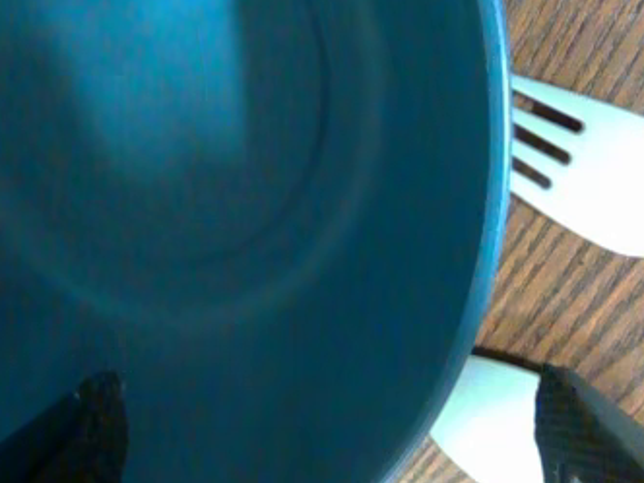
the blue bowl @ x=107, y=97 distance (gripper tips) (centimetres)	9.1
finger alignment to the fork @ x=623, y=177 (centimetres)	right: 5.8 and up: 2.2
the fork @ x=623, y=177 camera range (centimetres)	11.8
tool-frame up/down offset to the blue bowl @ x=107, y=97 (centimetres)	up: 2.5
